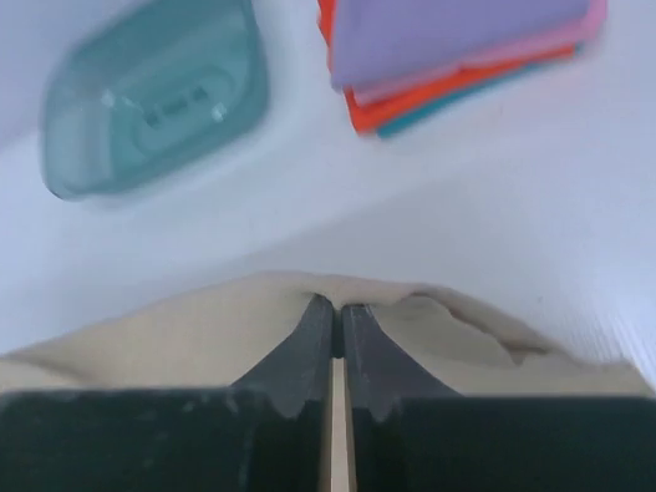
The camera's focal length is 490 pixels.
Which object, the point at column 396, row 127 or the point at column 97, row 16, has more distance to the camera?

the point at column 97, row 16

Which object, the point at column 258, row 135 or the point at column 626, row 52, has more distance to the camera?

the point at column 258, row 135

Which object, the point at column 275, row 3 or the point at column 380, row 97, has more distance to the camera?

the point at column 275, row 3

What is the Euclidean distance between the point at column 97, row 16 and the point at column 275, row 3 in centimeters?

25.4cm

